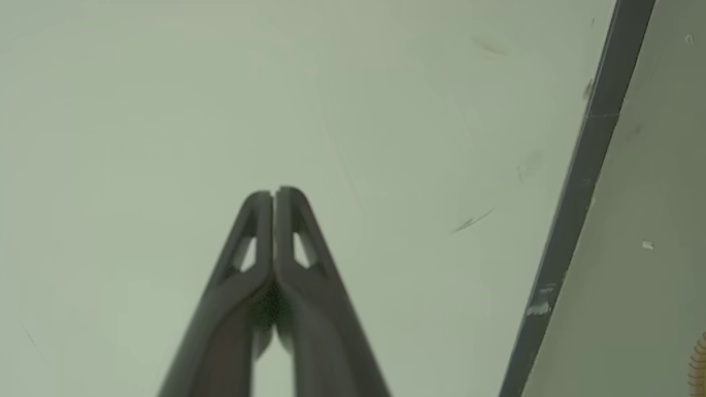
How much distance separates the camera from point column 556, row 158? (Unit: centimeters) 74.7 cm
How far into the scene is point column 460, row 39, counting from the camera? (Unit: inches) 23.1 in
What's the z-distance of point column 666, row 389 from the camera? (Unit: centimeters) 64.4 cm
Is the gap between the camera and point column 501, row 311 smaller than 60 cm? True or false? false
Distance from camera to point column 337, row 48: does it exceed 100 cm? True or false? false
